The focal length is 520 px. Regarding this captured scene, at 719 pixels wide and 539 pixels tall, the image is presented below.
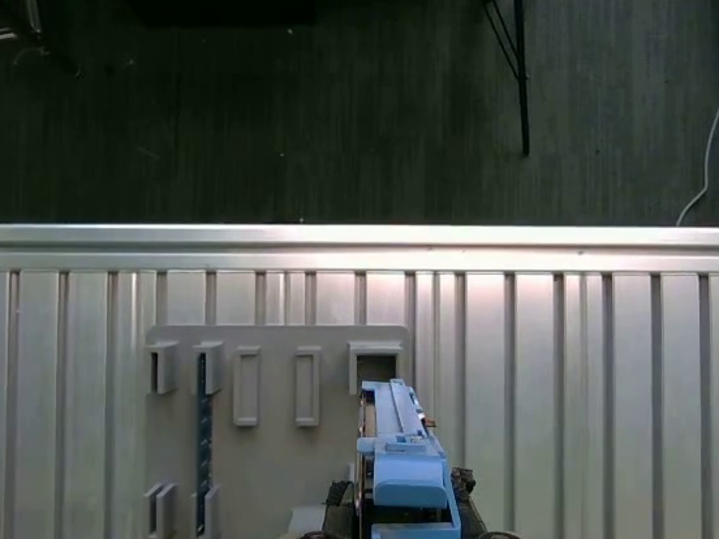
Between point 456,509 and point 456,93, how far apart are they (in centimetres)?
123.5

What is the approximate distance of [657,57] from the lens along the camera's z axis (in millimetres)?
1256

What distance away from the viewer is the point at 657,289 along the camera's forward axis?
0.411 meters

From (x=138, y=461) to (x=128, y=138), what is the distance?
103.9 centimetres

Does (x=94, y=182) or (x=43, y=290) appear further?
(x=94, y=182)

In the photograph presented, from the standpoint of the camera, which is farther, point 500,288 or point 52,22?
point 52,22

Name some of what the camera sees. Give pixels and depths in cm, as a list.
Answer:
- disk (395, 440): 15.7 cm
- grey holder plate (276, 470): 39.2 cm

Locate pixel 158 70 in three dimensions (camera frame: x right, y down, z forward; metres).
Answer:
(-0.485, -0.478, 1.260)

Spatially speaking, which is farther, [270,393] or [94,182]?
[94,182]

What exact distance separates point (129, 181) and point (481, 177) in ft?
2.747

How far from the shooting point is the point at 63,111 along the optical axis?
1255 millimetres

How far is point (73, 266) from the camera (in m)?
0.410

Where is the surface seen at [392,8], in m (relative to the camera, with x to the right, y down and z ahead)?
(0.081, -0.630, 1.263)

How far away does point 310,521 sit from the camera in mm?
378

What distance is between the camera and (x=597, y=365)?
1.331 ft

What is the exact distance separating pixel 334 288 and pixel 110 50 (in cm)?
117.0

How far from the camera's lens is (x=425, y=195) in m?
1.230

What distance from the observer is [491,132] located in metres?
1.239
